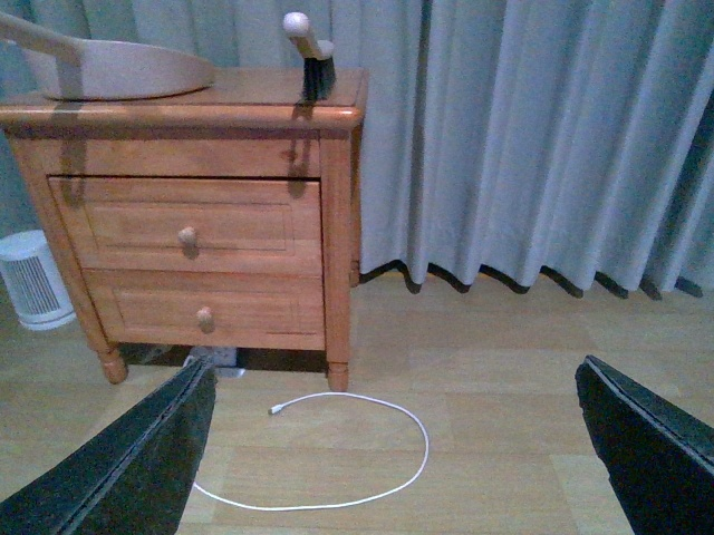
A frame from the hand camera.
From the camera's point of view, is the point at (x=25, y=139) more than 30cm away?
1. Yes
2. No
1
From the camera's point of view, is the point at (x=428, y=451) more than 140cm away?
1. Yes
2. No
2
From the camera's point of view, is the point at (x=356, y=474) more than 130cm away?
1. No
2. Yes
1
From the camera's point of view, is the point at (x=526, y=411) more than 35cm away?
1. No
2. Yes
2
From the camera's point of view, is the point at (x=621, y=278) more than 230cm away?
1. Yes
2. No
2
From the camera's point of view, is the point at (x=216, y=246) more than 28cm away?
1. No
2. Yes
2
